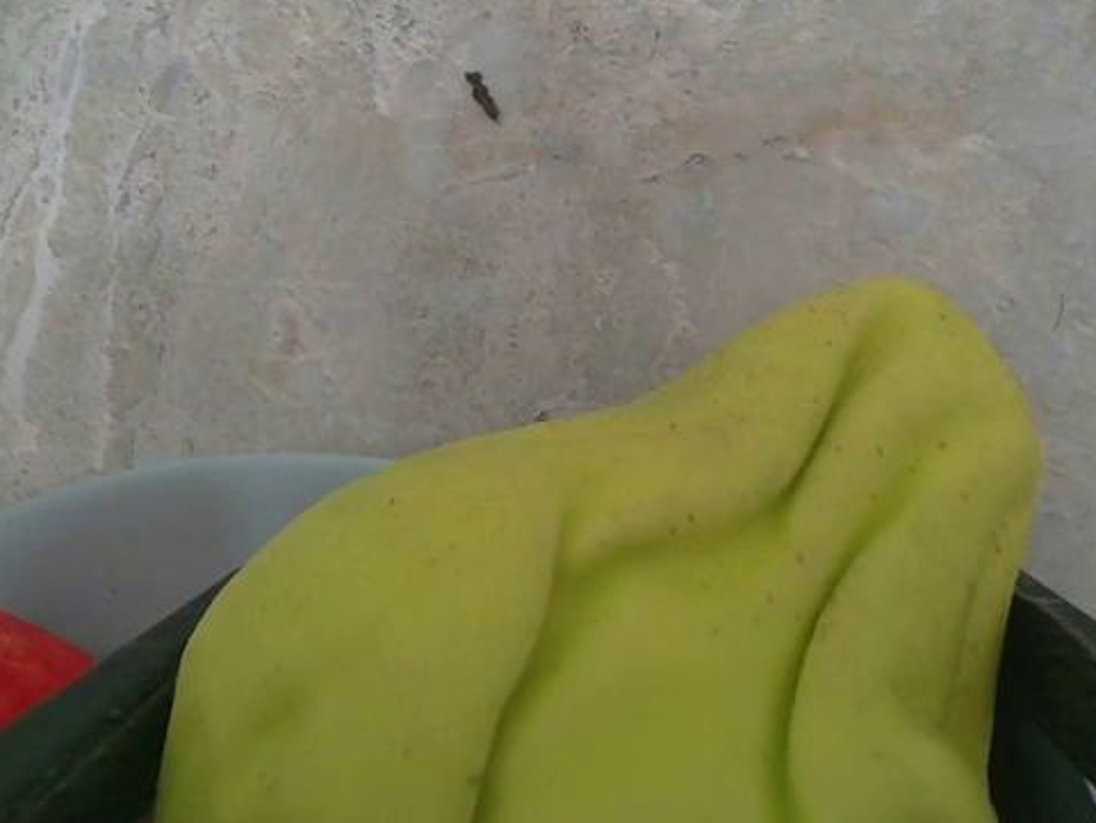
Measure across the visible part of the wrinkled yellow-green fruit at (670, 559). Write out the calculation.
True size ≈ 6.4 cm
Endpoints: (249, 559), (1024, 559)
Apparent size = 1024 - 249 = 775 px
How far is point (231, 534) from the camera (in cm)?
11.9
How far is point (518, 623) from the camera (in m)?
0.06
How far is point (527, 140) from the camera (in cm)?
12.8
